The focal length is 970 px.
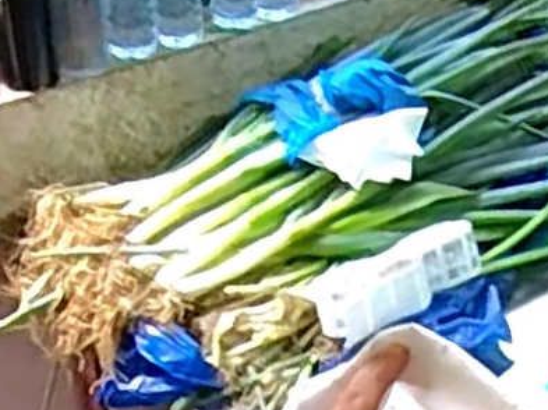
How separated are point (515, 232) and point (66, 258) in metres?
0.51

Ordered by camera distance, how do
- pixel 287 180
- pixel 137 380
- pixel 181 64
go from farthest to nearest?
pixel 181 64, pixel 287 180, pixel 137 380

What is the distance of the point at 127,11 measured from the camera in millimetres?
1210

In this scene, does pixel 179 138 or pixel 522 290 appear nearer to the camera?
pixel 522 290

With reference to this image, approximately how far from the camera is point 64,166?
3.982ft

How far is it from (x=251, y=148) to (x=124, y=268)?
231 millimetres

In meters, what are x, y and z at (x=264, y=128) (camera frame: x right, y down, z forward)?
(-0.012, -0.091, 1.163)

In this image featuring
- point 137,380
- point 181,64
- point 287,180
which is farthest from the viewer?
point 181,64

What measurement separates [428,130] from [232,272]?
30.5 centimetres

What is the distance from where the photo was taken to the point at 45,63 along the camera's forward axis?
3.838ft

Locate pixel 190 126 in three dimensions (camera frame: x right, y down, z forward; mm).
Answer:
(-112, -106, 1309)

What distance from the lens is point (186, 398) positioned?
984 mm

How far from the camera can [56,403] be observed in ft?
3.86

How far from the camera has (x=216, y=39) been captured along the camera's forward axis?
1296mm

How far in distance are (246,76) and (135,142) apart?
0.591 feet

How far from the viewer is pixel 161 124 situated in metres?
1.28

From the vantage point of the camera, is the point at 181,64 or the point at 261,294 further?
the point at 181,64

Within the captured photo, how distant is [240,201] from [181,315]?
0.16 meters

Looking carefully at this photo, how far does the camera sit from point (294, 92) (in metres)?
1.20

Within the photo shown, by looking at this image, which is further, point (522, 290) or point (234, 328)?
point (522, 290)

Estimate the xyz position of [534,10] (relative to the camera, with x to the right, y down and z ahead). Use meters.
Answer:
(0.390, -0.291, 1.446)

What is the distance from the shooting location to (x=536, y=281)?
3.775 feet

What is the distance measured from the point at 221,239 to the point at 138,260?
0.10 metres
